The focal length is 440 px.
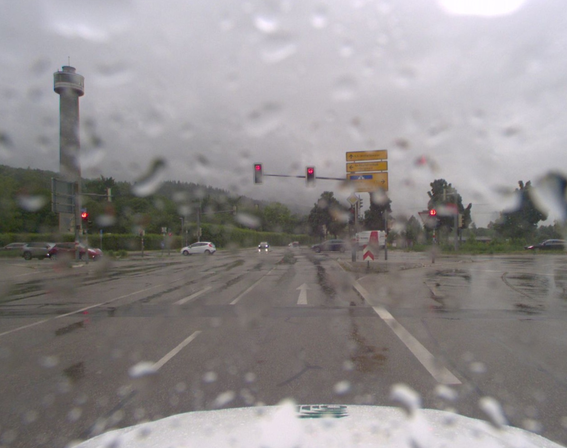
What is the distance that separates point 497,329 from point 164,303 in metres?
7.20

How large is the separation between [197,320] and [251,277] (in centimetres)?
860

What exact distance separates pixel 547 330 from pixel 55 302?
432 inches

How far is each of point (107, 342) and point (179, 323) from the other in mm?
1462

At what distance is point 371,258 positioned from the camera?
67.4 feet

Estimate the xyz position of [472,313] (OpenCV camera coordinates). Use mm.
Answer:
(3866, 1792, 8726)

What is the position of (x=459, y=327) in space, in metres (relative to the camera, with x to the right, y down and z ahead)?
(3.03, 1.74, 7.34)

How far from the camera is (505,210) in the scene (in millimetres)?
70613

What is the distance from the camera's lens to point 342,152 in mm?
27923

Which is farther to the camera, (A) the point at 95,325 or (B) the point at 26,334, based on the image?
(A) the point at 95,325

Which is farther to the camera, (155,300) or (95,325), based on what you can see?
(155,300)

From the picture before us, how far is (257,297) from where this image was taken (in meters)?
11.5

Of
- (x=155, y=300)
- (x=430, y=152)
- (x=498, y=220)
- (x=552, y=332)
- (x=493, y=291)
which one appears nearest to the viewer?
(x=552, y=332)

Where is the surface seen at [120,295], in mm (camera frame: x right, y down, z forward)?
(-4439, 1947, 12249)

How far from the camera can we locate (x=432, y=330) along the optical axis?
7.15 meters

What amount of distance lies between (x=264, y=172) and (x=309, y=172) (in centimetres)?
286

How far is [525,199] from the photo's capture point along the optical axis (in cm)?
5417

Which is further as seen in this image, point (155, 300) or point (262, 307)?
point (155, 300)

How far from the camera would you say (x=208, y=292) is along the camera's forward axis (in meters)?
13.0

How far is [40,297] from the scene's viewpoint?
12.6 m

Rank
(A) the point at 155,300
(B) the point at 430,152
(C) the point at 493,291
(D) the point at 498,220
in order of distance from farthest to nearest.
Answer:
(D) the point at 498,220, (B) the point at 430,152, (C) the point at 493,291, (A) the point at 155,300

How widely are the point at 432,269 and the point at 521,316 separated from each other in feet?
43.6

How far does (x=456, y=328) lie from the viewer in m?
7.32
